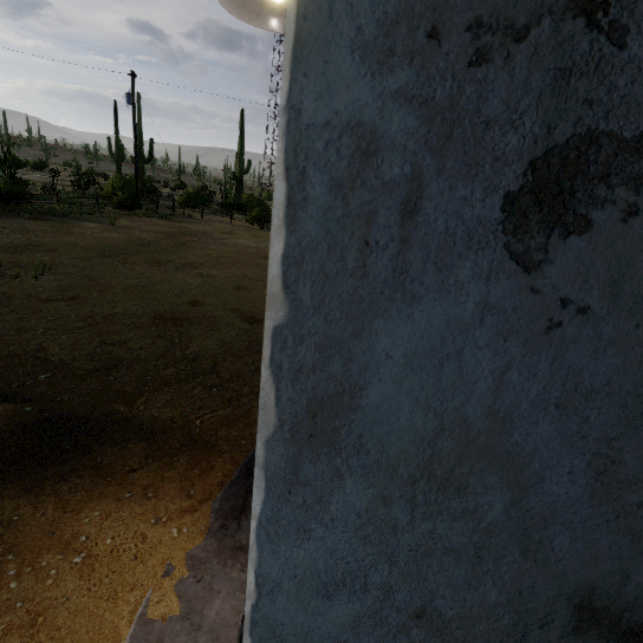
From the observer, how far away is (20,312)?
8.15 metres

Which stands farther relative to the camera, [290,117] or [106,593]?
[106,593]

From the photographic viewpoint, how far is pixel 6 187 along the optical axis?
2073 cm

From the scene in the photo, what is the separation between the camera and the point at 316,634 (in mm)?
1037

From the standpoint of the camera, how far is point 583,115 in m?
0.54

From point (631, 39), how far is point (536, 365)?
19.8 inches

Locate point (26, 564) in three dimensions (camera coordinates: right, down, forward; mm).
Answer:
(-2410, 1990, 3285)

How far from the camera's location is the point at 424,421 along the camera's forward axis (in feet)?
2.49

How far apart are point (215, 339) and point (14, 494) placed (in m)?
4.28

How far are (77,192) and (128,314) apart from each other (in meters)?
30.1

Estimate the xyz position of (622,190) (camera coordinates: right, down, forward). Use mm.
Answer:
(459, -199, 549)

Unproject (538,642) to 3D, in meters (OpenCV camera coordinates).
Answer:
(0.49, 0.71, 0.83)

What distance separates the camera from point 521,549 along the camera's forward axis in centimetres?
78

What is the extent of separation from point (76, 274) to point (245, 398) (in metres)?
8.06

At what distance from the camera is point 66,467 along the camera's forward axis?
4301mm

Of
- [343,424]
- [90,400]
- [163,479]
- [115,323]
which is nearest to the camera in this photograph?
[343,424]

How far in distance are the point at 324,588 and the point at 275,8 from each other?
7.17 feet

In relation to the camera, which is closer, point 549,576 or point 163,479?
point 549,576

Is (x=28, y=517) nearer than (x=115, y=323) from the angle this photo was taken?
Yes

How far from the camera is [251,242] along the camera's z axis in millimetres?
20256

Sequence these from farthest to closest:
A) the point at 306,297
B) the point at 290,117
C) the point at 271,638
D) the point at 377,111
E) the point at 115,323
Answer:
the point at 115,323
the point at 271,638
the point at 306,297
the point at 290,117
the point at 377,111

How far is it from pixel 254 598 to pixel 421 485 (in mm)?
627

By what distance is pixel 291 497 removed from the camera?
921 mm
